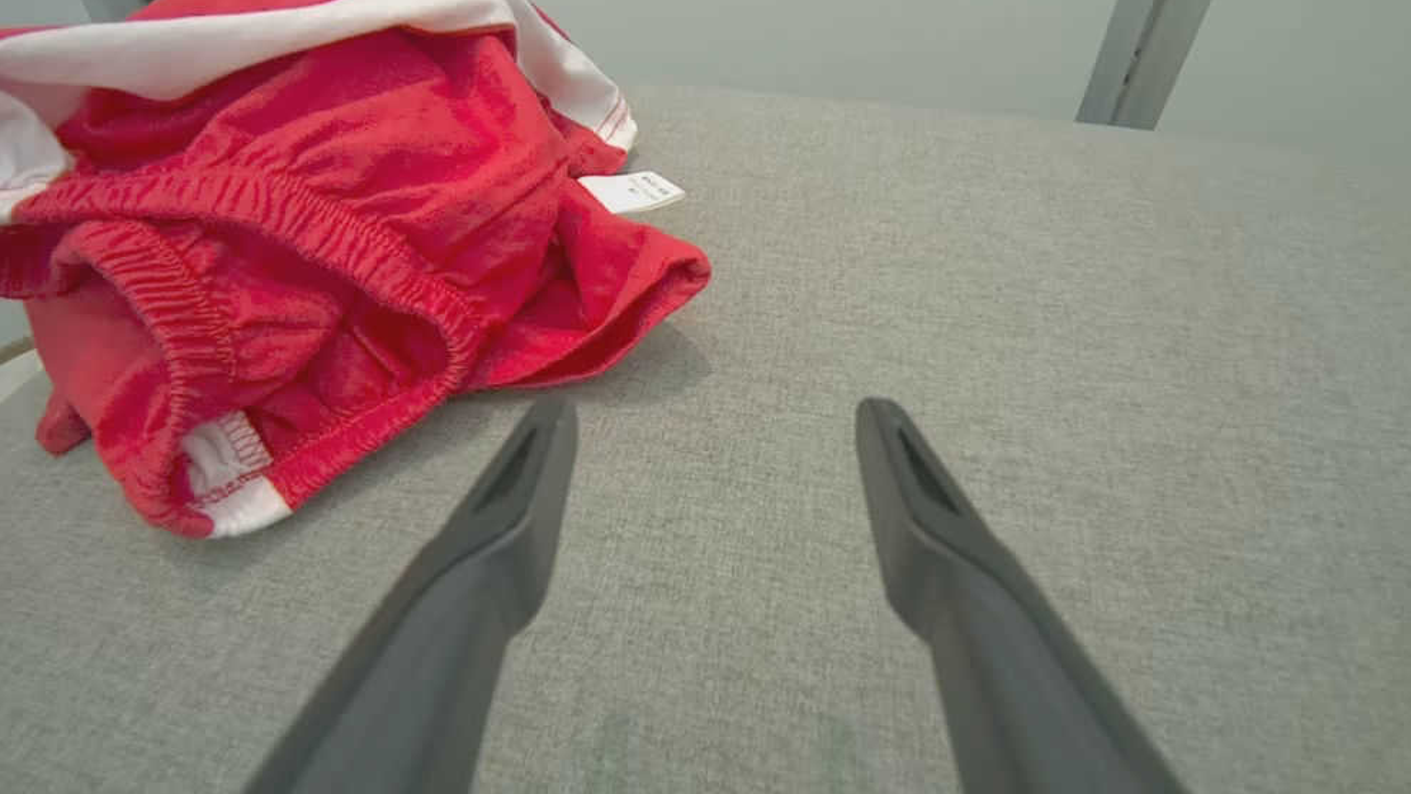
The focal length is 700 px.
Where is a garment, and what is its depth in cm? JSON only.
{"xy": [281, 220], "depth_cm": 17.2}
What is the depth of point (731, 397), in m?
0.218
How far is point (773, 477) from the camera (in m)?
0.197
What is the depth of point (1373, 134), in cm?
62.4
